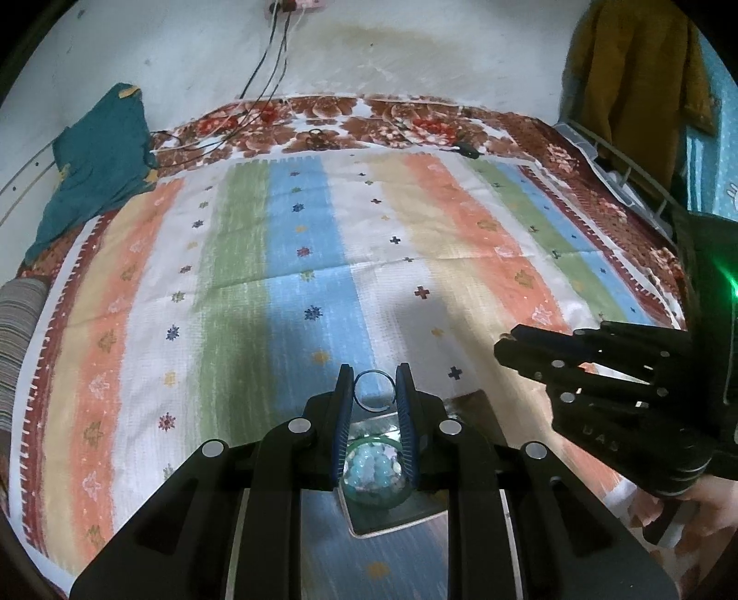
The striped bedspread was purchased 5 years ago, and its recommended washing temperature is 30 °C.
Calculate the distance from the striped cloth @ 323,258 to point 204,256. Give it in mm. Around 191 mm.
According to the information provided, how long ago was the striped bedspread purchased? 5 years ago
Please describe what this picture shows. A black gripper holds a thin ring above a tray on a bed covered with a multicoloured striped spread, while a hand and a second black gripper are visible at the right.
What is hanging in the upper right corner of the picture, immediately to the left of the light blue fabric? A brown garment
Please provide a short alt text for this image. Black gripper jaws hold a ring over a colourful striped bedspread.
